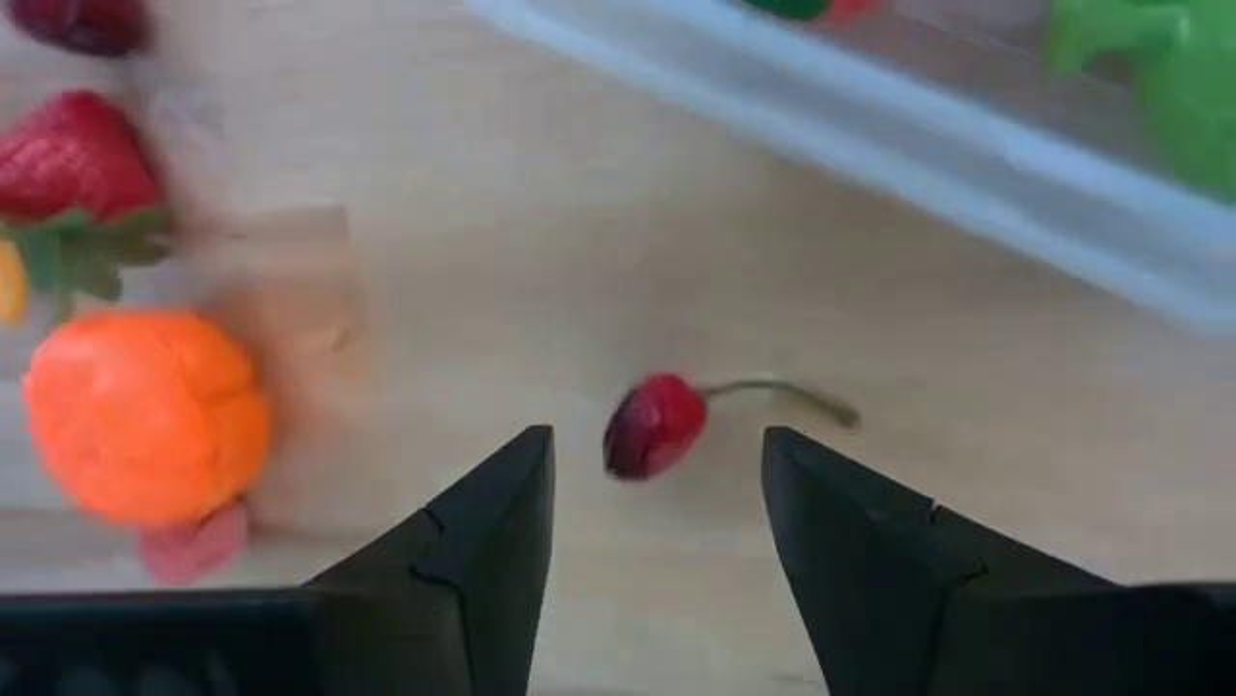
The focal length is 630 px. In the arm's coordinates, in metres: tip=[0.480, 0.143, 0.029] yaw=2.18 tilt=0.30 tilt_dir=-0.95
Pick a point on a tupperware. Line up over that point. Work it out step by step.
Tupperware: pixel (871, 116)
Spot straight below the gripper: (694, 413)
Gap right in the image ~ 0.026 m
Gap up in the image ~ 0.055 m
Image right, in the arm's axes = (cos(yaw), sin(yaw)) = (cos(2.18), sin(2.18)) = (-0.572, 0.820)
Image up, in the arm's axes = (-sin(yaw), cos(yaw)) = (-0.820, -0.572)
Move = gap right * image right + gap up * image up = 0.026 * (-0.572, 0.820) + 0.055 * (-0.820, -0.572) = (-0.060, -0.010) m
New position = tip + move = (0.480, 0.143) + (-0.060, -0.010) = (0.420, 0.133) m
Distance to move = sqrt((-0.060)**2 + (-0.010)**2) = 0.061 m
Lined up before moving (within 0.02 m)? 0.061 >= 0.02, so no
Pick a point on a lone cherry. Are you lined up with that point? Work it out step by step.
Lone cherry: pixel (657, 424)
Spot straight below the gripper: (694, 413)
Gap right in the image ~ -0.007 m
Gap up in the image ~ -0.001 m
Image right, in the arm's axes = (cos(yaw), sin(yaw)) = (cos(2.18), sin(2.18)) = (-0.572, 0.820)
Image up, in the arm's axes = (-sin(yaw), cos(yaw)) = (-0.820, -0.572)
Move = gap right * image right + gap up * image up = -0.007 * (-0.572, 0.820) + (-0.001) * (-0.820, -0.572) = (0.005, -0.005) m
New position = tip + move = (0.480, 0.143) + (0.005, -0.005) = (0.485, 0.138) m
Distance to move = sqrt(0.005**2 + (-0.005)**2) = 0.007 m
Lined up (within 0.02 m)? 0.007 < 0.02, so yes
